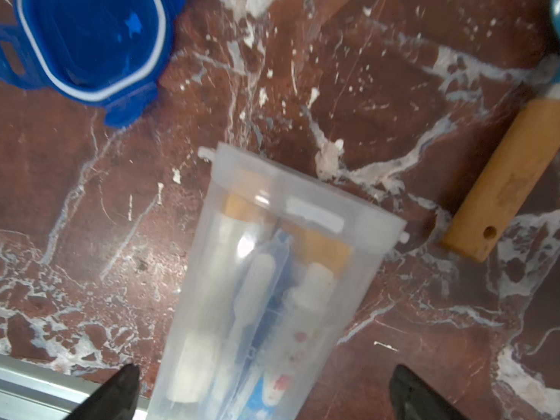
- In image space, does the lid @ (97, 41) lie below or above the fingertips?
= above
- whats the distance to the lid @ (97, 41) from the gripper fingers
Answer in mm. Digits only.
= 185
